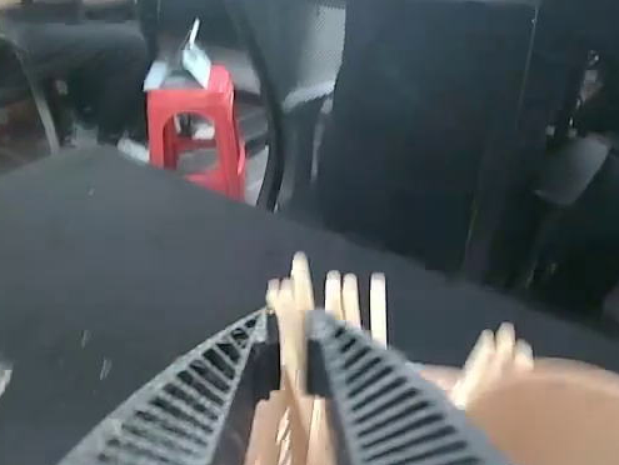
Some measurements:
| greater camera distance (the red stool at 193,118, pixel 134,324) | red stool at 193,118 |
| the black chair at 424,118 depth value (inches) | 27.0 |
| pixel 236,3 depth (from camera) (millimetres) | 743 |
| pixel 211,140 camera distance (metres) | 1.509 |
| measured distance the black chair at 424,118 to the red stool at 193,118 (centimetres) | 92.9 |
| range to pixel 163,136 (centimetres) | 138.6 |
